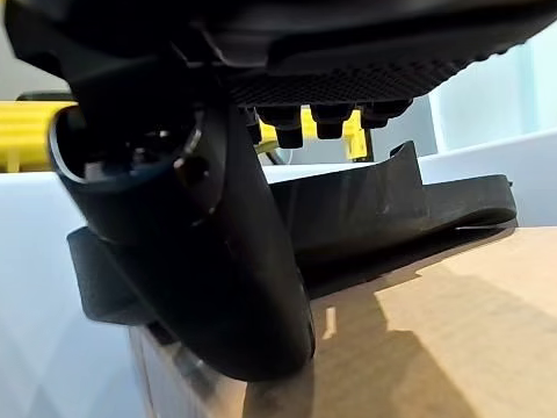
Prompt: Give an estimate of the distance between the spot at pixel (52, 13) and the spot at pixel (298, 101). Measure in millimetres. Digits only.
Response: 44

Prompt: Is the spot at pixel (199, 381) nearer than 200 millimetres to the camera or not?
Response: yep

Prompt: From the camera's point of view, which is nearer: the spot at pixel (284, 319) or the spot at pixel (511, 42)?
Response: spot at pixel (511, 42)

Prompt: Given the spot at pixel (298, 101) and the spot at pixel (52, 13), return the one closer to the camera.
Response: spot at pixel (52, 13)

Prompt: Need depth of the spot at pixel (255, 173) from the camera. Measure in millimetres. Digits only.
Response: 66

